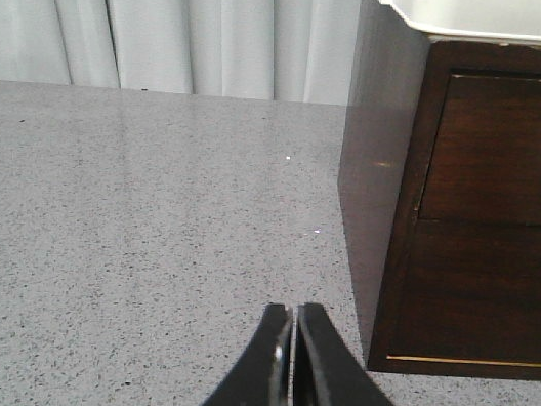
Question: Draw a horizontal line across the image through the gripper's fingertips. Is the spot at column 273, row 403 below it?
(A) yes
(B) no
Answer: A

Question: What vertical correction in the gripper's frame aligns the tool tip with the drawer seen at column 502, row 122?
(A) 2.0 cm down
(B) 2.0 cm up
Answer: B

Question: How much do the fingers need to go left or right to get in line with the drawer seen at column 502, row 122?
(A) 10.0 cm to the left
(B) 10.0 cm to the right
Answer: B

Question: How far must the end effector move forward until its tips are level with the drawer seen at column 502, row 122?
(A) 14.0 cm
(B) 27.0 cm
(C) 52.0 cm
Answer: A

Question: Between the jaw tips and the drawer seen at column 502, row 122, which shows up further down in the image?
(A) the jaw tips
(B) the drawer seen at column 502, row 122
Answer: A

